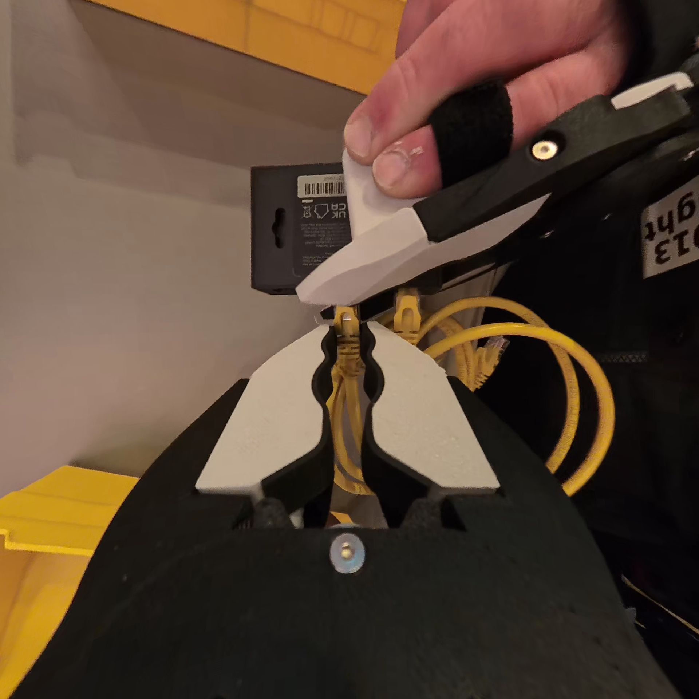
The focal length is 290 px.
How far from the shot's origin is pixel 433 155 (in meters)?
0.093

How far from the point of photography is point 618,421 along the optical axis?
237 millimetres

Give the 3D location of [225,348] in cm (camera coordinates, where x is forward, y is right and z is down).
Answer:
(27.3, -11.6, -0.1)

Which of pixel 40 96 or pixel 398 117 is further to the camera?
pixel 40 96

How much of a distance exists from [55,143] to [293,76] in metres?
0.200

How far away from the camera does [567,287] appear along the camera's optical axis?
28.1 cm

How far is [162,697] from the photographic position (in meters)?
0.036

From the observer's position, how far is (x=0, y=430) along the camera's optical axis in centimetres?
23.0

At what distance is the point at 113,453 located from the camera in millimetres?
254

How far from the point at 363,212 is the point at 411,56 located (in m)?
0.044

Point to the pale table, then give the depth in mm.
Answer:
(132,302), 248 mm

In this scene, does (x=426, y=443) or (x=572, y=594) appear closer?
(x=572, y=594)

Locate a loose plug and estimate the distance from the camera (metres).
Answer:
(492, 348), 0.193 metres

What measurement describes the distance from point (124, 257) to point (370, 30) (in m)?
0.258

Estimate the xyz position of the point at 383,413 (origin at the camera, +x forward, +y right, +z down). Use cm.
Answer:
(8.0, 0.9, 1.8)

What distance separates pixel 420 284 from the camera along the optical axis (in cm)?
12.6

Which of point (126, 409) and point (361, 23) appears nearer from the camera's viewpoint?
point (361, 23)

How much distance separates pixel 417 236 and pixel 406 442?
0.210ft

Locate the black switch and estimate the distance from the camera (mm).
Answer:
(281, 226), 130 mm

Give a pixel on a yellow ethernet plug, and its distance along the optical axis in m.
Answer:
[347, 340], 0.134 m

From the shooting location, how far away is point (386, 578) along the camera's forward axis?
4.6 cm
